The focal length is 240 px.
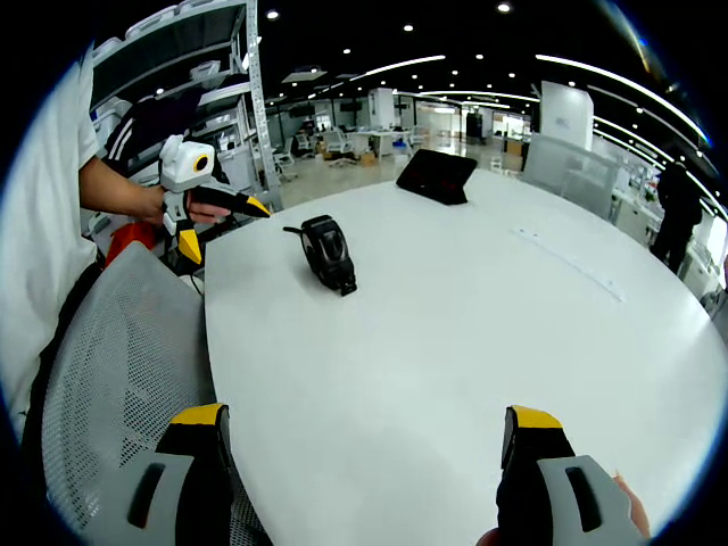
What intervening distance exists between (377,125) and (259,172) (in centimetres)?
475.5

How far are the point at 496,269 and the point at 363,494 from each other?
0.335 metres

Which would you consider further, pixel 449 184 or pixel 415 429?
pixel 449 184

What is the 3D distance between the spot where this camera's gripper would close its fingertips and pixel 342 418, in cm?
8.3

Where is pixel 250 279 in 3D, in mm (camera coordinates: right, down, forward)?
(-190, -16, 360)

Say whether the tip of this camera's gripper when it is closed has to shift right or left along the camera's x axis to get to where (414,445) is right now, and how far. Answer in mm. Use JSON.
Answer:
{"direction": "right", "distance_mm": 34}

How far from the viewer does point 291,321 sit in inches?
11.08

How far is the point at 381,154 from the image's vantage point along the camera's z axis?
412.3 centimetres

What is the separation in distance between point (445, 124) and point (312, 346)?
6.081 m

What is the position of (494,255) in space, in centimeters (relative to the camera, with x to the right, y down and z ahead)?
(20.9, -5.6, 35.6)

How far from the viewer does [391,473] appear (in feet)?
0.479

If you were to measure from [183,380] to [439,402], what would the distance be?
0.902 feet

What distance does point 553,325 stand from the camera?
0.236 meters

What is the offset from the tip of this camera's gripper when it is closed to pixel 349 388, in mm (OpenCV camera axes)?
(-20, 30, 84)

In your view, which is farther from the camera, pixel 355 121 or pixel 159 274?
pixel 355 121

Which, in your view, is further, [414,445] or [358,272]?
[358,272]

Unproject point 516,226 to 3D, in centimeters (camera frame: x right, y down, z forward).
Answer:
(32.1, -13.4, 43.4)

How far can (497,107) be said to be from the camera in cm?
383.2

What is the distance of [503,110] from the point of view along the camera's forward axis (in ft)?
12.394

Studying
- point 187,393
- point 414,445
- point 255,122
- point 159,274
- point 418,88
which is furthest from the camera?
point 418,88

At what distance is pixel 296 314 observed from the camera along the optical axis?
29.0 cm

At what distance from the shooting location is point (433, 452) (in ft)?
0.515

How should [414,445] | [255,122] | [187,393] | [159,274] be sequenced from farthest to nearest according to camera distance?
[255,122] > [159,274] > [187,393] > [414,445]

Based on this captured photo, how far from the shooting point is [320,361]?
0.771 feet

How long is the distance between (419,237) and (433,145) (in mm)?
5052

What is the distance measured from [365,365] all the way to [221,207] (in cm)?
32.0

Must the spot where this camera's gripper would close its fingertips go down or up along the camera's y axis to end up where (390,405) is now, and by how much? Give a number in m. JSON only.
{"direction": "down", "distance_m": 0.041}
